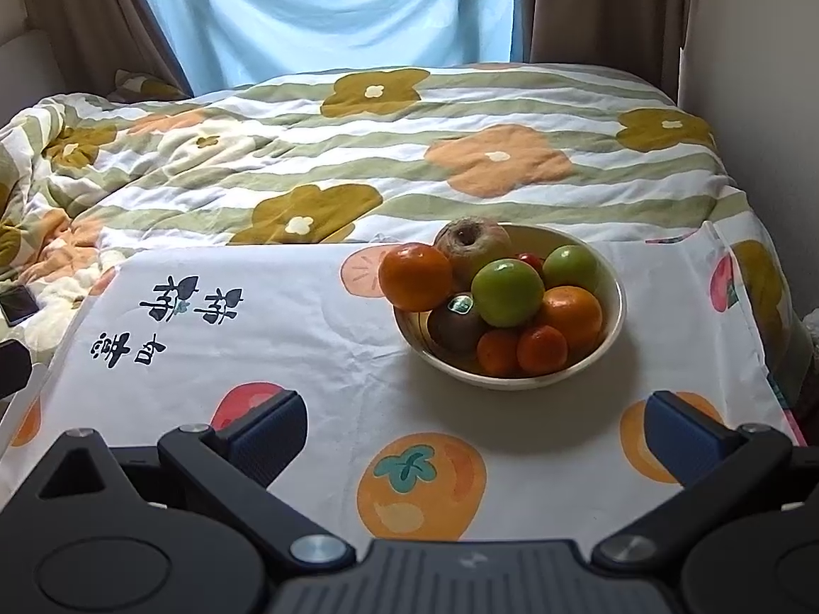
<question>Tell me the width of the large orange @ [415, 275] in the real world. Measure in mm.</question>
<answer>62 millimeters</answer>
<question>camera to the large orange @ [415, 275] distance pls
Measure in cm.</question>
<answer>43.0 centimeters</answer>
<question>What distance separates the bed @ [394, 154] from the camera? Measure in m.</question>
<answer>1.090 meters</answer>
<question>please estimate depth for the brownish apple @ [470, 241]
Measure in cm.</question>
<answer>47.8 centimeters</answer>
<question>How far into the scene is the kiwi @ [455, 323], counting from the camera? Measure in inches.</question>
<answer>16.9 inches</answer>
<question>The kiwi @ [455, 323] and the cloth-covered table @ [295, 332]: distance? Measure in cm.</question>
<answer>16.2 centimeters</answer>
